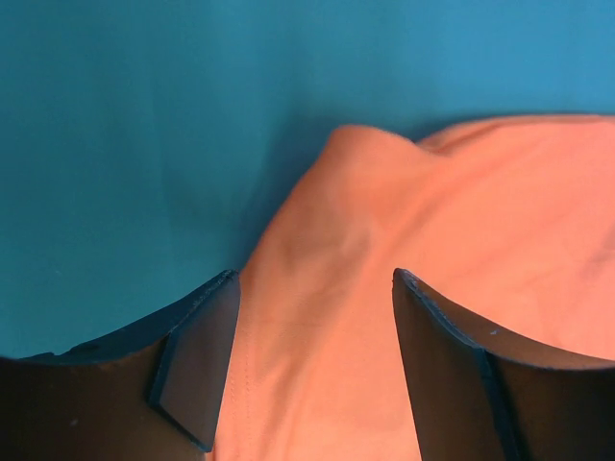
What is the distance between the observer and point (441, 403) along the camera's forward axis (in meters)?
0.091

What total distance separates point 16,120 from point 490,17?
0.703 feet

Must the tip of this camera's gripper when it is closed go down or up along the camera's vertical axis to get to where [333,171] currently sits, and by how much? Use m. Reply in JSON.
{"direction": "up", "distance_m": 0.047}

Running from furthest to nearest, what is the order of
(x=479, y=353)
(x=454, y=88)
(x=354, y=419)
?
1. (x=354, y=419)
2. (x=454, y=88)
3. (x=479, y=353)

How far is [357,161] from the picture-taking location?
0.578ft

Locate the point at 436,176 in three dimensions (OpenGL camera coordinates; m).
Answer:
(0.065, 0.029, -0.196)

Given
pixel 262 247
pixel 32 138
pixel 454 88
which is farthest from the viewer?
pixel 454 88

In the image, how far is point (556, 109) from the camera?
221 mm

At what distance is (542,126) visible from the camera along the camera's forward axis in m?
0.213

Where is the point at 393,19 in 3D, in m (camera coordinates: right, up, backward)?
(0.037, 0.097, -0.170)

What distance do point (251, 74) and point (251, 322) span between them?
109 millimetres

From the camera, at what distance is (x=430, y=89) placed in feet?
0.607

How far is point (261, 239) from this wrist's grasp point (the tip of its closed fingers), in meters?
0.035

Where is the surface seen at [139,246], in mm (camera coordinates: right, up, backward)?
(-70, -6, -152)

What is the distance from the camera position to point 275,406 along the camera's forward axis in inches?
7.56

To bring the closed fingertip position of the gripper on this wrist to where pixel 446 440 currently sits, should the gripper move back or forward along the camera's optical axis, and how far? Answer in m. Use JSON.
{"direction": "back", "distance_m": 0.061}

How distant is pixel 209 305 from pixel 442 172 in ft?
0.465

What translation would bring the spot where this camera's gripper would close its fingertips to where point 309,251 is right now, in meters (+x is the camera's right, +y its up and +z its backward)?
(-0.002, 0.010, -0.029)

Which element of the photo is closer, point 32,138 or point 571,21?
point 32,138

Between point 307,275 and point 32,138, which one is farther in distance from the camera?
point 307,275

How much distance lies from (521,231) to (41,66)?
251mm

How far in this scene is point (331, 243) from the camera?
18.2 cm

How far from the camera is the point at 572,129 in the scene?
0.226 m

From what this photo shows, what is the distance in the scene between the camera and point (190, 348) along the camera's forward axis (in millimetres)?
94

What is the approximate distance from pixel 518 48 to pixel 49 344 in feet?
0.867

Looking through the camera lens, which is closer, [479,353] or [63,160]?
[479,353]

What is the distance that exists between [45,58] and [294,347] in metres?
0.156
